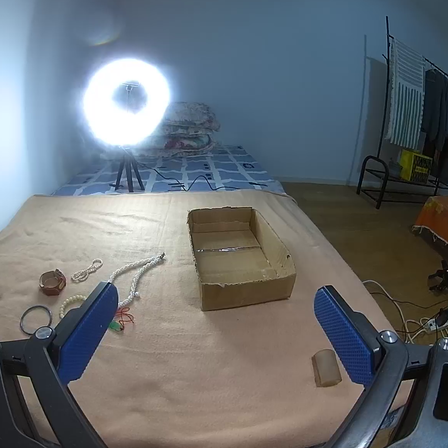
From the image, the width of the cardboard box at pixel (243,264) is estimated at 7 inches.
As the crow flies, the tan blanket at pixel (189,377) to the cardboard box at pixel (243,264) is 10 inches.
The tan blanket at pixel (189,377) and the cardboard box at pixel (243,264) differ in depth, and the closer of them is the tan blanket.
